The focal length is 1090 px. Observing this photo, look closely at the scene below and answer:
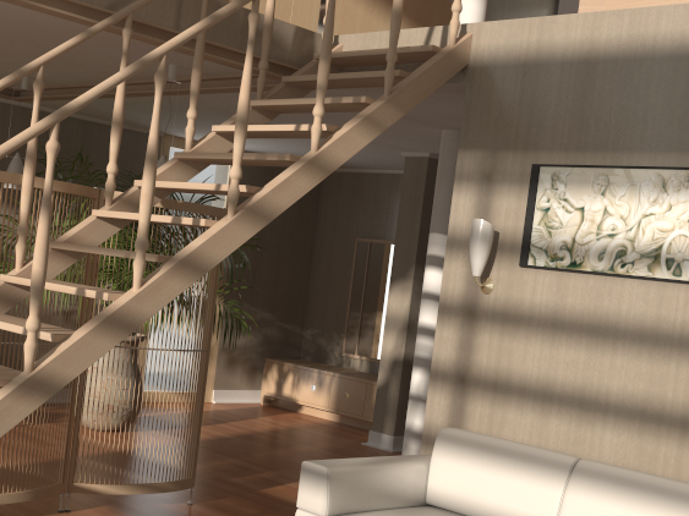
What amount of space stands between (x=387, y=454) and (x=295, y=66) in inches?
140

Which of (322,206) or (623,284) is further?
(322,206)

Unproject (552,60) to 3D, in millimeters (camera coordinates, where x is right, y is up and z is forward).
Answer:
(981, 929, 5154)

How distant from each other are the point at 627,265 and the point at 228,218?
1.75 m

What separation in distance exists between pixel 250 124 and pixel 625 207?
6.71ft

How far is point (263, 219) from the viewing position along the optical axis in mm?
4645

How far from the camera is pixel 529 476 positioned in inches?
175

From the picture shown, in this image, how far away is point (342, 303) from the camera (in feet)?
35.1

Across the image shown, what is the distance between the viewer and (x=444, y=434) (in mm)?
4832

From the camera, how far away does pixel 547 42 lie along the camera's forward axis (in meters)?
5.18

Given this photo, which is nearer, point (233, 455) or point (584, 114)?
point (584, 114)

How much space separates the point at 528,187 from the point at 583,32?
751 millimetres

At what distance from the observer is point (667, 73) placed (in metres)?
4.72

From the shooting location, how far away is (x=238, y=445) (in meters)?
8.05

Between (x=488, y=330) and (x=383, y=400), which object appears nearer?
(x=488, y=330)

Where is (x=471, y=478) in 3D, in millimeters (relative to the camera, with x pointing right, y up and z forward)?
(550, -954, 4629)

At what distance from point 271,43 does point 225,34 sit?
1.02 feet

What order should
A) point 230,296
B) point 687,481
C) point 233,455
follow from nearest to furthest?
point 687,481, point 233,455, point 230,296

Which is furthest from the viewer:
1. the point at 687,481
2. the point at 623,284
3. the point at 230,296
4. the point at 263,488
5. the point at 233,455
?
the point at 230,296

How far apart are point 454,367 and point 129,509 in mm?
1880

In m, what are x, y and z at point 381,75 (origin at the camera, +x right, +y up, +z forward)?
(0.18, 0.89, 5.35)

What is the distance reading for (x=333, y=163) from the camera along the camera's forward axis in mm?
4908

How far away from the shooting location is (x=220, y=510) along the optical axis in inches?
232
